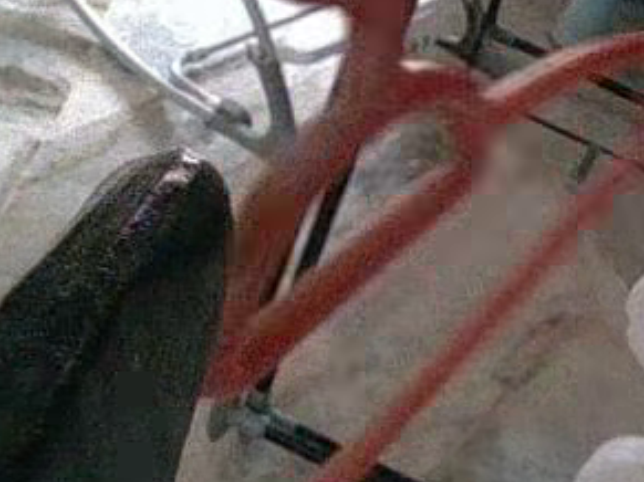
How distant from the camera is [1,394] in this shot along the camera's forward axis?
0.210 ft

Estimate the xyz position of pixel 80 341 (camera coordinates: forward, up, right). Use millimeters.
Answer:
(68, -7, -17)

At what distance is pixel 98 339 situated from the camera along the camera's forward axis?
0.070 meters

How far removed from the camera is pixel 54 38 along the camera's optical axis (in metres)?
1.218

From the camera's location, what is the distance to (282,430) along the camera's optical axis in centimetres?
86.6

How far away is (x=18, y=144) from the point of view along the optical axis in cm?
109.7

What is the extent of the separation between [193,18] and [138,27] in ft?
0.258

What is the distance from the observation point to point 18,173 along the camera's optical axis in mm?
1069

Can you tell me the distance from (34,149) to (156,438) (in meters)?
1.068

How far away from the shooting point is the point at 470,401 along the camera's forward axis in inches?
38.15

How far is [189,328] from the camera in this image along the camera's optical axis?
0.092m

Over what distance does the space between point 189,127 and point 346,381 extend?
0.398m

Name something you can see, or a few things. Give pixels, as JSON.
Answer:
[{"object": "red hanger", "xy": [372, 120]}]

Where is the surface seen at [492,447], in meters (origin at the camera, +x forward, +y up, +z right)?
(0.938, -0.219, 0.181)
